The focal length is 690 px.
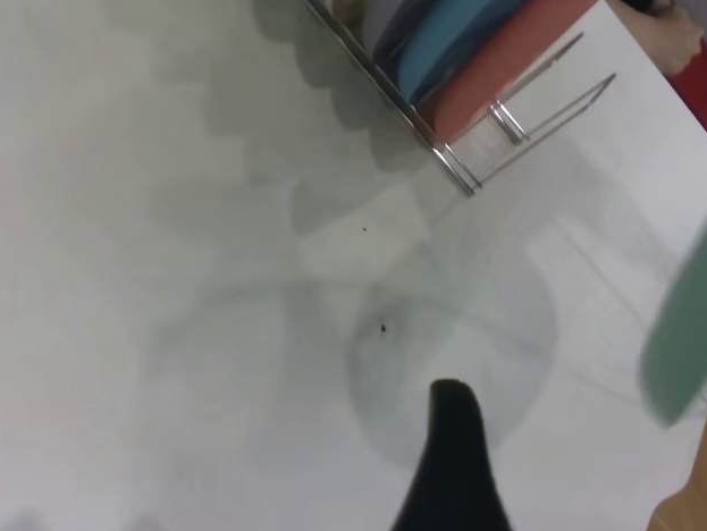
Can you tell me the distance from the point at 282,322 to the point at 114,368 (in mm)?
96

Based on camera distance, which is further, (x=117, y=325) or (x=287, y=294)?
(x=287, y=294)

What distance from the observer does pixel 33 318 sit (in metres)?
0.323

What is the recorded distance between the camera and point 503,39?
389 mm

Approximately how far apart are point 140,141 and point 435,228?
20.8 cm

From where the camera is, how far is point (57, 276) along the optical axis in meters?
0.337

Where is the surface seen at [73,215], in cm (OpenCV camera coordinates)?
(-14.0, -2.5, 35.2)

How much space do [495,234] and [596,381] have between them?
0.134 metres

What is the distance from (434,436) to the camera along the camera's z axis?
10.5 cm

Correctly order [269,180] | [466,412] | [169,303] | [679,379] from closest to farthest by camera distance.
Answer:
[466,412]
[169,303]
[269,180]
[679,379]

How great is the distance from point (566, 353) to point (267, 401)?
0.826 ft

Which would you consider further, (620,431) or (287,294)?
(620,431)

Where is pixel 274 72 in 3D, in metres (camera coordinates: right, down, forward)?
(-0.053, -0.129, 0.464)

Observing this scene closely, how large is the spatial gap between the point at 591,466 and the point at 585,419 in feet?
0.109

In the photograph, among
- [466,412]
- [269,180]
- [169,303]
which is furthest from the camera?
[269,180]

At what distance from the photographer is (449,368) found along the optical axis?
45.0 cm

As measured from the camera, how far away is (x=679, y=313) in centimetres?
61.9

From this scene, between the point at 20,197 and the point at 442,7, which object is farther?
the point at 442,7

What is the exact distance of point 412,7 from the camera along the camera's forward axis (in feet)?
1.324

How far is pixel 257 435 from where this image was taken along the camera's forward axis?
0.361 metres

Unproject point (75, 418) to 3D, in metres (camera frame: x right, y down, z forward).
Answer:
(-0.125, 0.069, 0.317)

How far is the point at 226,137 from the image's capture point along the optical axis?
423mm

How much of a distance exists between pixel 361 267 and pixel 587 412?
0.205 metres
